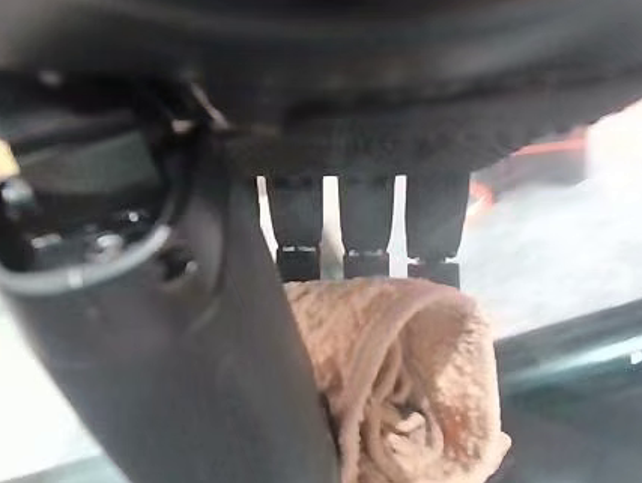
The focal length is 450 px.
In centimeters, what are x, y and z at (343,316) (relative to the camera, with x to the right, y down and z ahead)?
(0.5, 1.6, 9.2)

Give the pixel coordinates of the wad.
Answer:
(406, 414)

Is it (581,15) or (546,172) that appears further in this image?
(546,172)

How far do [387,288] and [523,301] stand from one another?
159 millimetres

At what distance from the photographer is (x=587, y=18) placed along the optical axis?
49 millimetres

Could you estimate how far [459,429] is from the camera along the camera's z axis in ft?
0.31

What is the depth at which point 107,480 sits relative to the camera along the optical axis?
0.616 feet

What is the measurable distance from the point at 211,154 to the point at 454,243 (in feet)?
0.27

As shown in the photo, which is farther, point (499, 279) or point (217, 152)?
point (499, 279)

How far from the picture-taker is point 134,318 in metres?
0.05

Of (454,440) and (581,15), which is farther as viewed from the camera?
(454,440)

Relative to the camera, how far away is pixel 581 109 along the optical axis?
0.06m

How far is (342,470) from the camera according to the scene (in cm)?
7.9

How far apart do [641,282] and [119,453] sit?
0.23m

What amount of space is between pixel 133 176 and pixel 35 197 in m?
0.01

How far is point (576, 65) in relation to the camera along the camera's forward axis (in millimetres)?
54

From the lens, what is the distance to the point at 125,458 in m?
0.06

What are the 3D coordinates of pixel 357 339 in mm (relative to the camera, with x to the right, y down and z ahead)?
(7, 19, 87)
